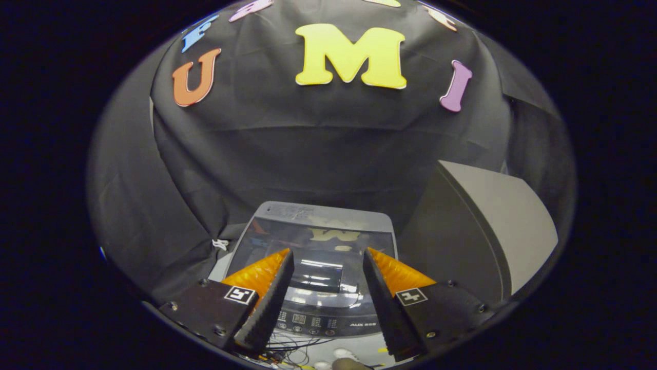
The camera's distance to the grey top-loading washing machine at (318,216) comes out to 14.9 inches.
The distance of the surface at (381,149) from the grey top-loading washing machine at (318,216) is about 15.4 inches.
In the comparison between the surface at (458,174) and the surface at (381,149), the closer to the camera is the surface at (458,174).
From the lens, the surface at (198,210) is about 30.5 inches away.
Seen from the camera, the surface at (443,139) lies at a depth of 21.5 inches.
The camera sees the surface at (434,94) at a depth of 16.7 inches.
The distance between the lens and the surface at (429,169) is 25.5 inches.
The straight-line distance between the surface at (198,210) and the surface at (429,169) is 51.9 inches.
